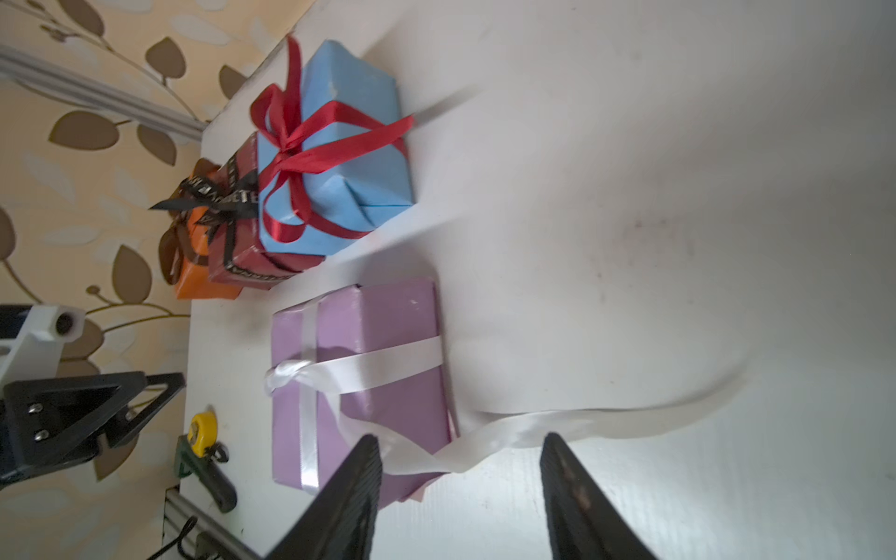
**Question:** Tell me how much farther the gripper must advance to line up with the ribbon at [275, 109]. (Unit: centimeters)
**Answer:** Roughly 24.4 cm.

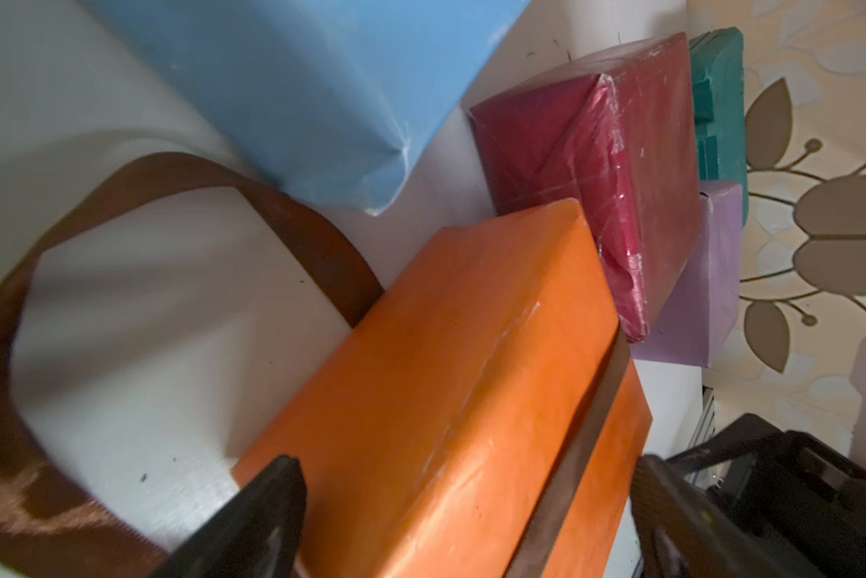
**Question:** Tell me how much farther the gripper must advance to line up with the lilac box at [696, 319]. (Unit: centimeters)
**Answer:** Roughly 18.3 cm.

